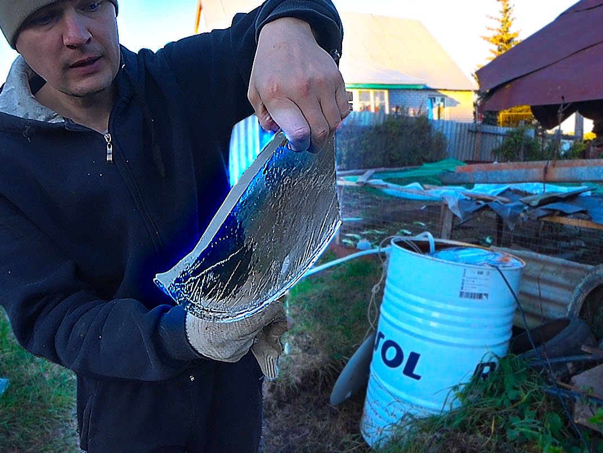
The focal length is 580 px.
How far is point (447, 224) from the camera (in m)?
5.500
